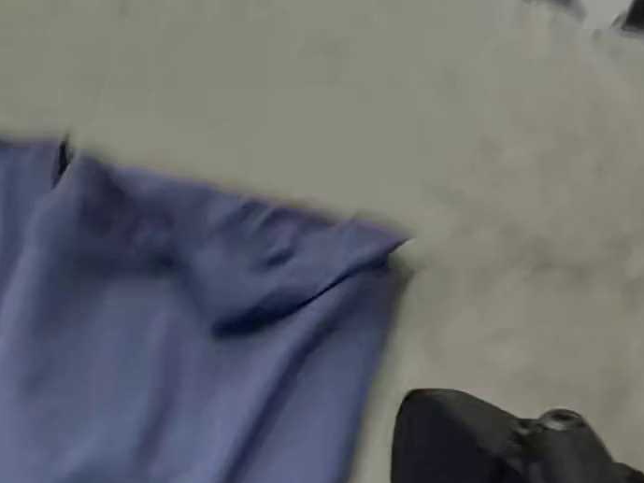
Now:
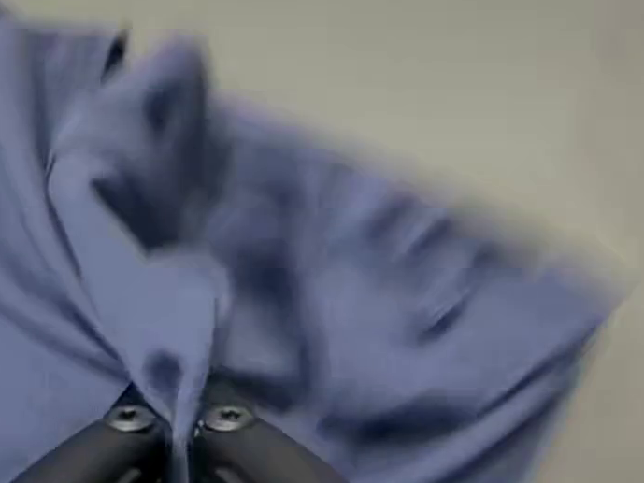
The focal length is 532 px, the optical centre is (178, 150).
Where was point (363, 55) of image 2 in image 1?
[225, 140]
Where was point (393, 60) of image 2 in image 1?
[247, 139]
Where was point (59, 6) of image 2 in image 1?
[27, 136]
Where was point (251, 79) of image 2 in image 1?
[150, 167]
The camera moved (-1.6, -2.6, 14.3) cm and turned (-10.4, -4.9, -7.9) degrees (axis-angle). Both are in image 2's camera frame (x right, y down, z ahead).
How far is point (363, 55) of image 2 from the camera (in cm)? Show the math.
In image 1: (225, 140)
Lens distortion: too large to triangulate
Estimated depth ≈ 25.5 cm
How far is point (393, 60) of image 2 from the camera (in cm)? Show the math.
In image 1: (247, 139)
Lens distortion: too large to triangulate
Estimated depth ≈ 25.8 cm
